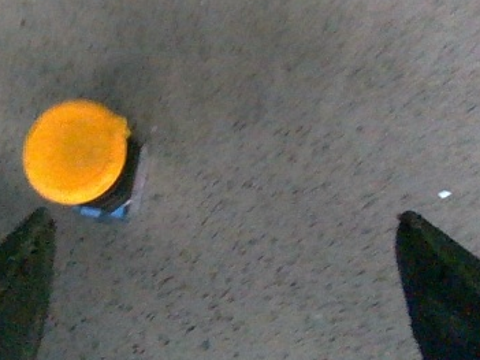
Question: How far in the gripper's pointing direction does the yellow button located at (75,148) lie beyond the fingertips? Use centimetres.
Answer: In the gripper's forward direction, the gap from the tips to the yellow button located at (75,148) measures 7.8 centimetres.

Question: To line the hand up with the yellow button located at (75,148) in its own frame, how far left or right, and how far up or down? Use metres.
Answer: To line the gripper up with the yellow button located at (75,148) in its own frame, it should move 0.044 metres left and 0.037 metres down.

